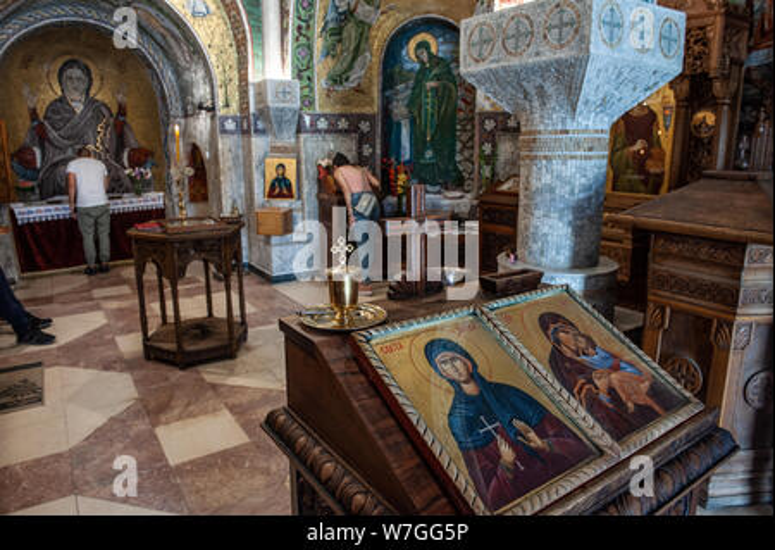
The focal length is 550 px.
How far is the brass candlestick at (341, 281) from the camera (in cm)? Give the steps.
Edges: (342, 236), (342, 326)
Physical size ≈ 26.4 cm
Size in pixels = 326 - 236 = 90 px
Distance from the camera = focal length · physical size / size in pixels = 550 · 26.4 / 90 = 161.3 cm
